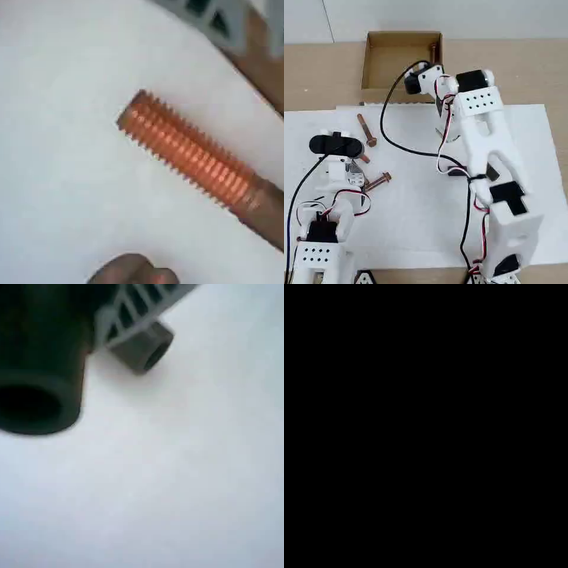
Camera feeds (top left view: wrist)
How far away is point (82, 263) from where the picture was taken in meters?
0.176

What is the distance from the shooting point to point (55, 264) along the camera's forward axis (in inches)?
6.88

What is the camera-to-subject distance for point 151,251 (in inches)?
7.15

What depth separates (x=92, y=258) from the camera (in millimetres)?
177
